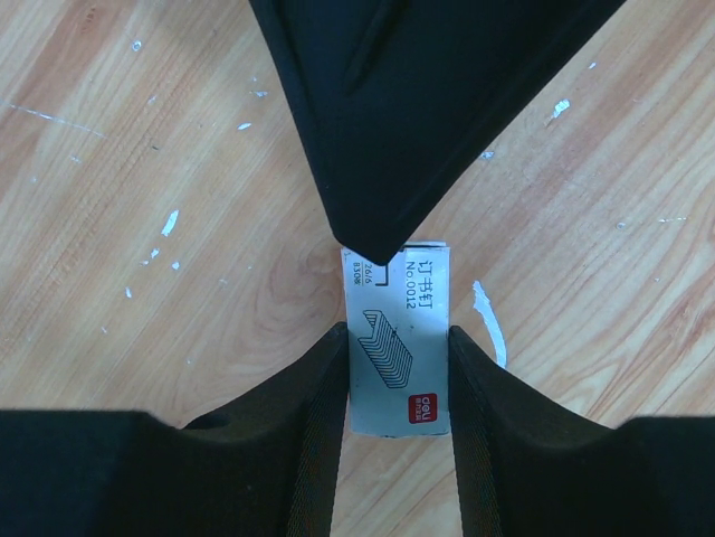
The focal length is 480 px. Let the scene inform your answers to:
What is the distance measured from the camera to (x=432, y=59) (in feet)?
0.23

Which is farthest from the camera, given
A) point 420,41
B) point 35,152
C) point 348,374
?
point 35,152

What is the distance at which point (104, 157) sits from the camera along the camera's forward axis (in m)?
0.16

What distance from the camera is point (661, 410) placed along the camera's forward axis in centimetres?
14.7

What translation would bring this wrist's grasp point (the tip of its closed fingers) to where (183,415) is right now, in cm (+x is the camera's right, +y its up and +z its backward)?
(-6.9, -2.8, -1.4)

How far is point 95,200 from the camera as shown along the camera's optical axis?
158mm

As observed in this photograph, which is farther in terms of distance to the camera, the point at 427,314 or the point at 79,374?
the point at 79,374

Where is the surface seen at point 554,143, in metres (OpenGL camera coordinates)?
(0.060, 0.038, -0.142)

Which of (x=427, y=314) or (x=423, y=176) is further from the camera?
(x=427, y=314)

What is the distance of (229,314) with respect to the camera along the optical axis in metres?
0.16

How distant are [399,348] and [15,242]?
127 millimetres

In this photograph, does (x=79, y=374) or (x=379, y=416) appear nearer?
(x=379, y=416)

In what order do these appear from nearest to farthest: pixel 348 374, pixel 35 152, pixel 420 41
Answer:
pixel 420 41
pixel 348 374
pixel 35 152

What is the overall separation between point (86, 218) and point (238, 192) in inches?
1.94

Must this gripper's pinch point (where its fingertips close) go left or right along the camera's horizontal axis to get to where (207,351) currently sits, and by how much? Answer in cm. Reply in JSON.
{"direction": "left", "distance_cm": 6.0}

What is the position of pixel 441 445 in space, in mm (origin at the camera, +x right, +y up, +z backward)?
(28, -58, -155)

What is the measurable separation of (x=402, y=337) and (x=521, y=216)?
53 mm

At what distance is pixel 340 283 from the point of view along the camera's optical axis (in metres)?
0.15

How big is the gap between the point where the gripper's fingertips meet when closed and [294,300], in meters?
0.03

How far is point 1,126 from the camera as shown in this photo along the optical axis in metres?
0.16

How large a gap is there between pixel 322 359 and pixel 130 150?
96 millimetres

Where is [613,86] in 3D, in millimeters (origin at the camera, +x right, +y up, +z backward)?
(77, 55, -139)

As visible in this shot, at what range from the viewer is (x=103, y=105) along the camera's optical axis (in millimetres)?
155

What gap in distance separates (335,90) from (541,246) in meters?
0.09

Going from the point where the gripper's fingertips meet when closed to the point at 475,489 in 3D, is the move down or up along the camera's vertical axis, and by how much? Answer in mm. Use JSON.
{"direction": "down", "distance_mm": 18}

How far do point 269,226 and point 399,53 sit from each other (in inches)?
3.55

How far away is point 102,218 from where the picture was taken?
0.16 metres
